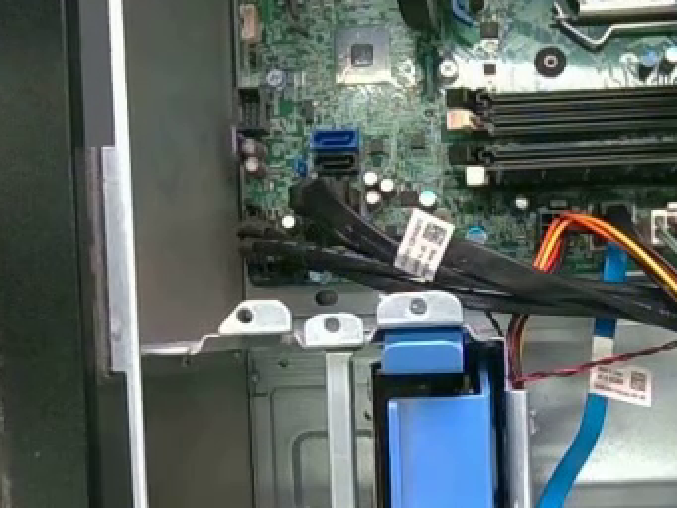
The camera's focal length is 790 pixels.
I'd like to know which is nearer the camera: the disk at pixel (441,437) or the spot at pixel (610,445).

disk at pixel (441,437)

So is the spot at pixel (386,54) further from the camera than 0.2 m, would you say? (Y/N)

Y

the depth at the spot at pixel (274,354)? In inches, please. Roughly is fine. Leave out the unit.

13

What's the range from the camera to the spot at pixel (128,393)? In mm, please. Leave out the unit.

160

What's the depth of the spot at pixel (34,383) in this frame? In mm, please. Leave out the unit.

157

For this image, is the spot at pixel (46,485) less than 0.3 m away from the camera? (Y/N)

Y

